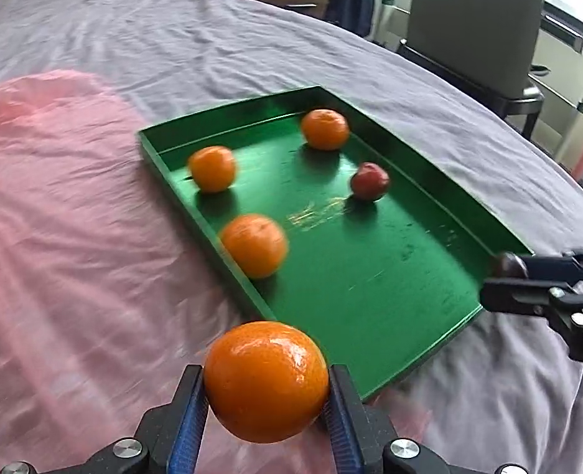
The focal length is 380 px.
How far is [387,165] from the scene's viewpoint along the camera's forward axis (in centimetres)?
37.6

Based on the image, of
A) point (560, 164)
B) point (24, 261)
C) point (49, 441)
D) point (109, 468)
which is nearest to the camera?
point (109, 468)

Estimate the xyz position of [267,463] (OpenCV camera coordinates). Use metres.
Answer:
(-0.011, 0.116, 0.172)

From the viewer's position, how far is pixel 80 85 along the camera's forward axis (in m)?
0.409

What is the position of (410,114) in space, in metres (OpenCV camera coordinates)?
(0.150, -0.155, 0.448)

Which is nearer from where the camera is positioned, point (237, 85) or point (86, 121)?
point (86, 121)

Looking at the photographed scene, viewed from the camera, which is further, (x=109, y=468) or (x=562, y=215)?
(x=562, y=215)

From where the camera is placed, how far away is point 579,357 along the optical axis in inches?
4.71

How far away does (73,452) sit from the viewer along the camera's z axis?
0.526ft

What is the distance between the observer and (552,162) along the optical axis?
0.451 meters

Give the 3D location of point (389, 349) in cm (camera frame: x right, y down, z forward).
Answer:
(6.5, 7.2, 23.6)

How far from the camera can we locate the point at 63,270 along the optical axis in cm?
23.7

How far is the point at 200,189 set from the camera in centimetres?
30.6

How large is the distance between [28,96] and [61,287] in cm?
31.5

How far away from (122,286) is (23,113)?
1.030 feet

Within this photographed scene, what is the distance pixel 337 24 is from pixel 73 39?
4.246ft

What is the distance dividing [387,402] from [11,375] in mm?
232

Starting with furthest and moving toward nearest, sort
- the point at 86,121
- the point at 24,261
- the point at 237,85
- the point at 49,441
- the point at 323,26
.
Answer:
the point at 323,26 → the point at 237,85 → the point at 86,121 → the point at 24,261 → the point at 49,441

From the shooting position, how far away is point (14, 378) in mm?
180

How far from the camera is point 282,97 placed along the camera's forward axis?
40.3 cm

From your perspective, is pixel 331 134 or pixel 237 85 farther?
pixel 237 85

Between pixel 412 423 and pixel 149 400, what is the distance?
0.492 feet

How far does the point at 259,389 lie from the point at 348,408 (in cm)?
2.4
